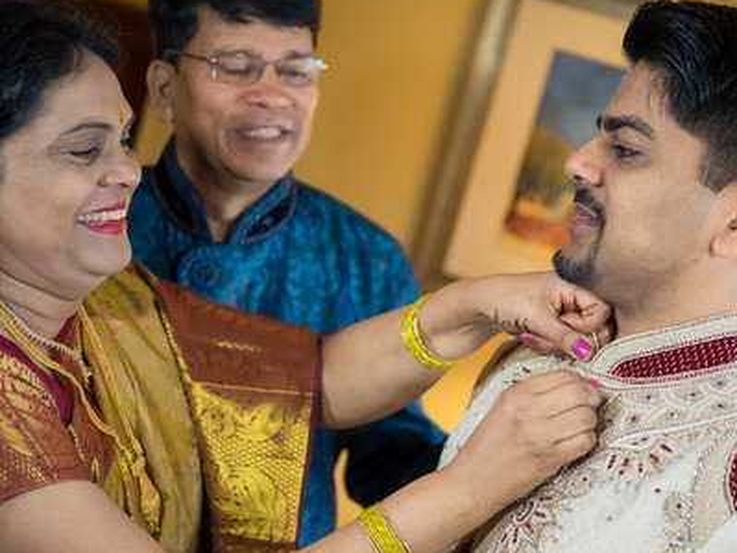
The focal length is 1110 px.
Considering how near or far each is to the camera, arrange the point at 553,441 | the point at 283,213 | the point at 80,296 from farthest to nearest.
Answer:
the point at 283,213, the point at 80,296, the point at 553,441

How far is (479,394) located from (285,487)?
13.9 inches

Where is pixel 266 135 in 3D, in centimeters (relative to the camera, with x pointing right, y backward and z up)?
(-22, -239, 30)

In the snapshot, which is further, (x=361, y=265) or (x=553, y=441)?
(x=361, y=265)

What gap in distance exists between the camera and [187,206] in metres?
2.43

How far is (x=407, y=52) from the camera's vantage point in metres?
3.67

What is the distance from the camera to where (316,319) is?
2445 millimetres

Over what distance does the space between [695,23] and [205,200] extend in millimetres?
1252

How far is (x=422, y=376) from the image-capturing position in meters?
1.91

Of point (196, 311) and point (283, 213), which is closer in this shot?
point (196, 311)

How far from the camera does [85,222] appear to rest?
5.42ft

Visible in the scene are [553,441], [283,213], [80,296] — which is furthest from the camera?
[283,213]

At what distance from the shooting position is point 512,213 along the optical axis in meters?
3.69

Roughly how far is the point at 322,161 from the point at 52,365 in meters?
2.16

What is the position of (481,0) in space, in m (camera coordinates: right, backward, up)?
(0.37, -3.64, 0.90)

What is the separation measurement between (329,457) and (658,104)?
1139 millimetres

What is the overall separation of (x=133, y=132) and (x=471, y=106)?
4.25ft

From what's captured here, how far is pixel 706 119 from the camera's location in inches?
57.9

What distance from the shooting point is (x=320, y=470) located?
91.4 inches

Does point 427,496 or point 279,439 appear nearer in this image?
point 427,496

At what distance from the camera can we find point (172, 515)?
5.67 feet

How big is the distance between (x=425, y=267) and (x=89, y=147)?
2177 mm

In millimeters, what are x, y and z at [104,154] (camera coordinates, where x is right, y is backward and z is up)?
(-398, -1679, 184)
